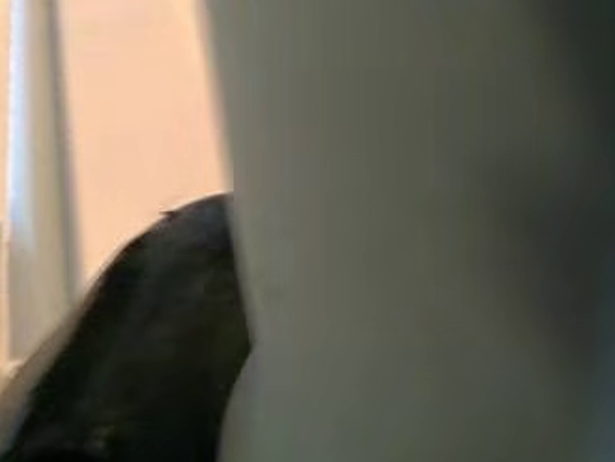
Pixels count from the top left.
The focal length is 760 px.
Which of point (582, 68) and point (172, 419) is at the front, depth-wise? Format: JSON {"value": "point (582, 68)"}
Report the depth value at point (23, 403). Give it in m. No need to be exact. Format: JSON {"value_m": 0.06}
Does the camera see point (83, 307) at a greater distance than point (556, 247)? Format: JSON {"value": true}
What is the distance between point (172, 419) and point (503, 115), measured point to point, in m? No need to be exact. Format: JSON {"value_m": 0.04}
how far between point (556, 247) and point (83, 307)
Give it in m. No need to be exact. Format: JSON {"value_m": 0.04}
